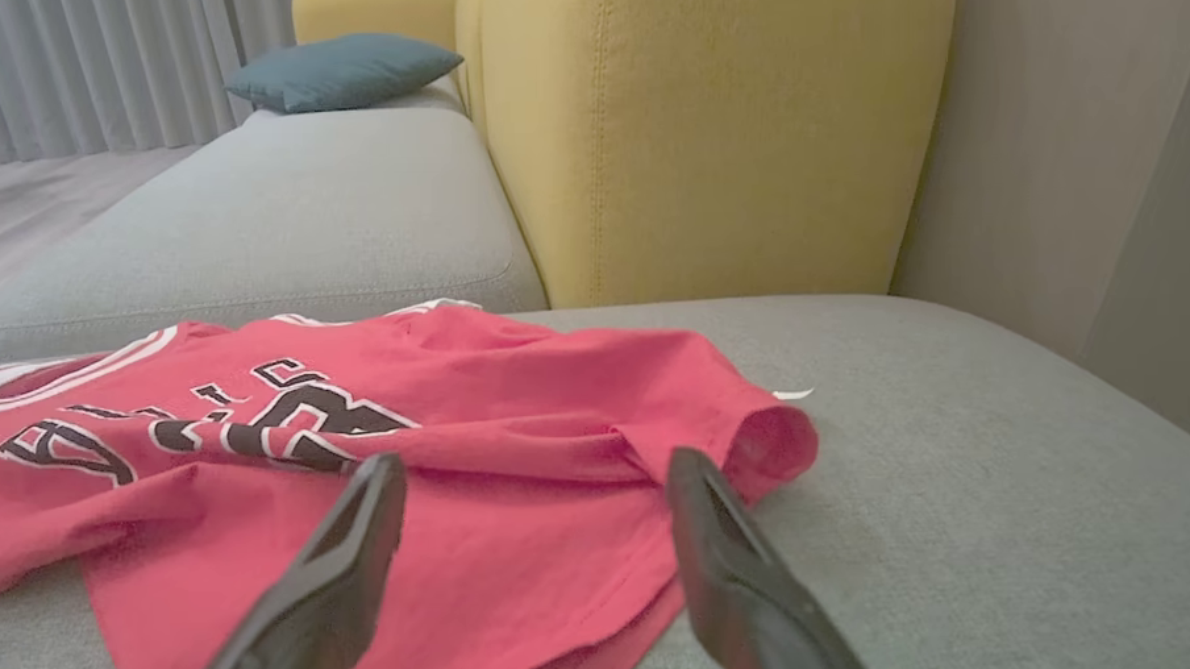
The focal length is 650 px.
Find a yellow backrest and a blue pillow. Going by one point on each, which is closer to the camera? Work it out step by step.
Yellow backrest: at (703, 33), depth ≈ 46.1 cm
Blue pillow: at (346, 73), depth ≈ 151.6 cm
Comparison: 46.1 < 151.6
Closer to the camera: yellow backrest
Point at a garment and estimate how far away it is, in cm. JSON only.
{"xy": [148, 457], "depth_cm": 25.2}
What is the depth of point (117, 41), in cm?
308.1
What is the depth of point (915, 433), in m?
0.295
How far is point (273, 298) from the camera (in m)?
0.588
